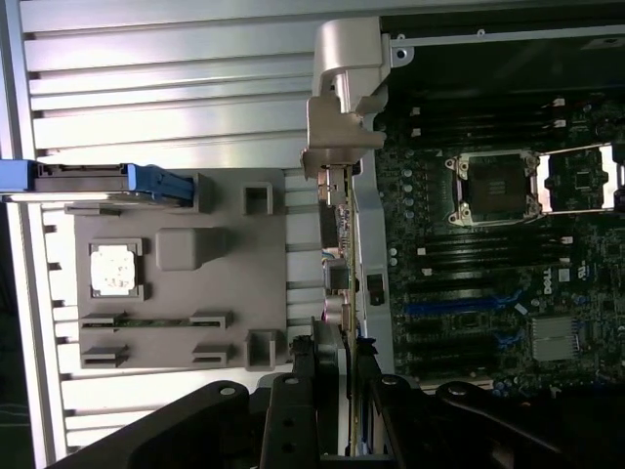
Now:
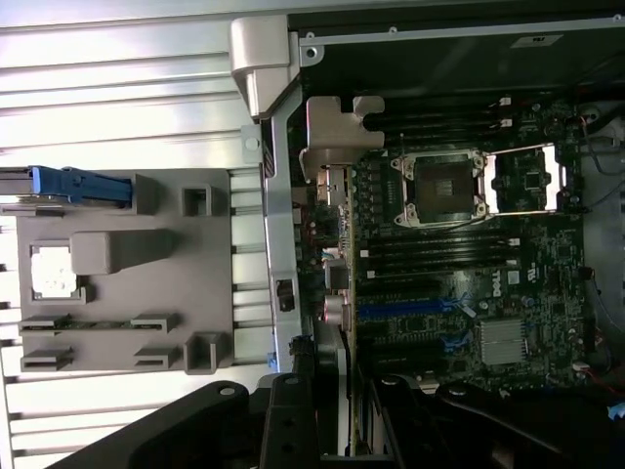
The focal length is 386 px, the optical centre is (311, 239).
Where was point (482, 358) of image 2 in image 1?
[533, 354]
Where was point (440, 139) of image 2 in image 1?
[494, 139]
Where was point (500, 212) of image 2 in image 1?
[553, 211]
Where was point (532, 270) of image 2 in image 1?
[582, 267]
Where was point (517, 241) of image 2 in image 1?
[570, 239]
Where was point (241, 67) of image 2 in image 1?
[333, 68]
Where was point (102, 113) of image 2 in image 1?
[158, 114]
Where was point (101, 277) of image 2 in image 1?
[157, 276]
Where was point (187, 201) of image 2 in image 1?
[246, 200]
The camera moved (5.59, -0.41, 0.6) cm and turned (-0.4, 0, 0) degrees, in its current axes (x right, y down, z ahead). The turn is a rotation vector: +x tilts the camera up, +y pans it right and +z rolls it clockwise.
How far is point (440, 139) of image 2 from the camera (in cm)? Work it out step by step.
In image 1: (494, 139)
Lens distortion: small
Without the rotation = (494, 139) rotated by (0.4, 0, 0) degrees = (494, 136)
Disparity in x = 494 − 440 = 54 px
Pixels from centre = 494 − 311 = 183 px
Depth = (focal length × move right − pixels from centre × move ahead) ÷ disparity = (386 × 5.59 − 183 × 0.6) ÷ 54 = (2157.74 − 109.8) ÷ 54 = 2047.94 ÷ 54 = 37.9 cm
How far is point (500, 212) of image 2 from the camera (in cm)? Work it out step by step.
In image 1: (553, 211)
Lens distortion: small
Without the rotation = (553, 211) rotated by (0.4, 0, 0) degrees = (553, 208)
Disparity in x = 553 − 500 = 53 px
Pixels from centre = 553 − 311 = 242 px
Depth = (focal length × move right − pixels from centre × move ahead) ÷ disparity = (386 × 5.59 − 242 × 0.6) ÷ 53 = (2157.74 − 145.2) ÷ 53 = 2012.54 ÷ 53 = 38.0 cm
